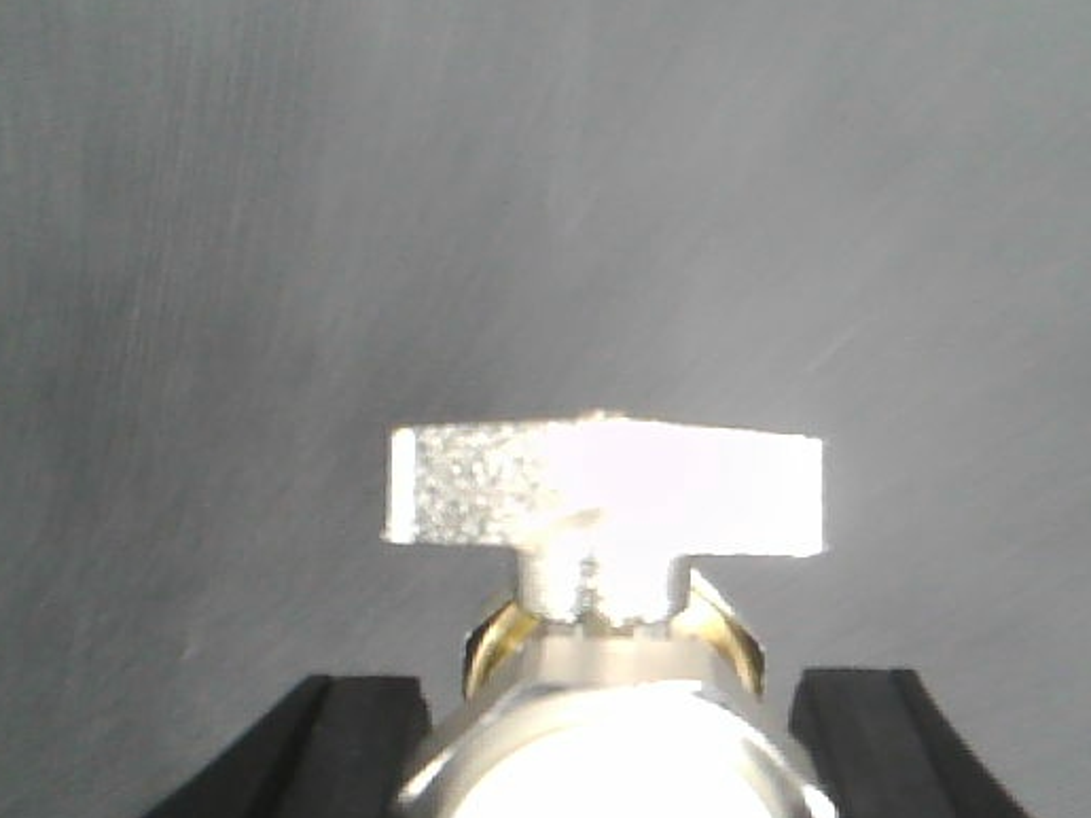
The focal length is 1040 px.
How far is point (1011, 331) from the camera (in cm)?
24.9
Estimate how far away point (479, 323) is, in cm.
25.8
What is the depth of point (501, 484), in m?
0.106
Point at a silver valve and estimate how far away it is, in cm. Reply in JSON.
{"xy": [606, 492], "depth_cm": 10.4}
